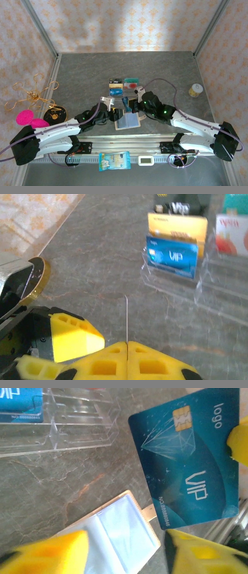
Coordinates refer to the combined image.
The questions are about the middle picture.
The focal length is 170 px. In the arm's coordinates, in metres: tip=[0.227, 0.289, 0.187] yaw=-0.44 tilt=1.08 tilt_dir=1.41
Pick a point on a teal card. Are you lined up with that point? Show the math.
Teal card: at (244, 198)
Where the gripper would land if lowered vertically: (187, 374)
Gap right in the image ≈ 0.105 m
Gap up in the image ≈ 0.152 m
Image right, in the arm's axes = (cos(yaw), sin(yaw)) = (cos(-0.44), sin(-0.44)) = (0.905, -0.426)
Image up, in the arm's axes = (-sin(yaw), cos(yaw)) = (0.426, 0.905)
Move = gap right * image right + gap up * image up = 0.105 * (0.905, -0.426) + 0.152 * (0.426, 0.905) = (0.160, 0.093) m
Target = tip + move = (0.227, 0.289) + (0.160, 0.093) = (0.387, 0.382) m
Length of the move = sqrt(0.160^2 + 0.093^2) = 0.185 m
Lined up (within 0.02 m)? 0.185 >= 0.02, so no
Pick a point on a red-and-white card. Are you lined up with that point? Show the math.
Red-and-white card: at (243, 237)
Where the gripper would land if lowered vertically: (187, 374)
Gap right in the image ≈ 0.099 m
Gap up in the image ≈ 0.132 m
Image right, in the arm's axes = (cos(yaw), sin(yaw)) = (cos(-0.44), sin(-0.44)) = (0.905, -0.426)
Image up, in the arm's axes = (-sin(yaw), cos(yaw)) = (0.426, 0.905)
Move = gap right * image right + gap up * image up = 0.099 * (0.905, -0.426) + 0.132 * (0.426, 0.905) = (0.146, 0.077) m
Target = tip + move = (0.227, 0.289) + (0.146, 0.077) = (0.373, 0.366) m
Length of the move = sqrt(0.146^2 + 0.077^2) = 0.165 m
Lined up (within 0.02 m)? 0.165 >= 0.02, so no
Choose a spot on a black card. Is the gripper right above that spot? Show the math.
Black card: at (184, 202)
Where the gripper would land if lowered vertically: (187, 374)
Gap right in the image ≈ 0.050 m
Gap up in the image ≈ 0.199 m
Image right, in the arm's axes = (cos(yaw), sin(yaw)) = (cos(-0.44), sin(-0.44)) = (0.905, -0.426)
Image up, in the arm's axes = (-sin(yaw), cos(yaw)) = (0.426, 0.905)
Move = gap right * image right + gap up * image up = 0.050 * (0.905, -0.426) + 0.199 * (0.426, 0.905) = (0.130, 0.159) m
Target = tip + move = (0.227, 0.289) + (0.130, 0.159) = (0.357, 0.448) m
Length of the move = sqrt(0.130^2 + 0.159^2) = 0.205 m
Lined up (within 0.02 m)? 0.205 >= 0.02, so no
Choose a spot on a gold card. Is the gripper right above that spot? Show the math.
Gold card: at (176, 226)
Where the gripper would land if lowered vertically: (187, 374)
Gap right in the image ≈ 0.032 m (as if seen from straight overhead; perspective puts the point's pixel left of the landing spot)
Gap up in the image ≈ 0.176 m
Image right, in the arm's axes = (cos(yaw), sin(yaw)) = (cos(-0.44), sin(-0.44)) = (0.905, -0.426)
Image up, in the arm's axes = (-sin(yaw), cos(yaw)) = (0.426, 0.905)
Move = gap right * image right + gap up * image up = 0.032 * (0.905, -0.426) + 0.176 * (0.426, 0.905) = (0.104, 0.146) m
Target = tip + move = (0.227, 0.289) + (0.104, 0.146) = (0.331, 0.435) m
Length of the move = sqrt(0.104^2 + 0.146^2) = 0.179 m
Lined up (within 0.02 m)? 0.179 >= 0.02, so no
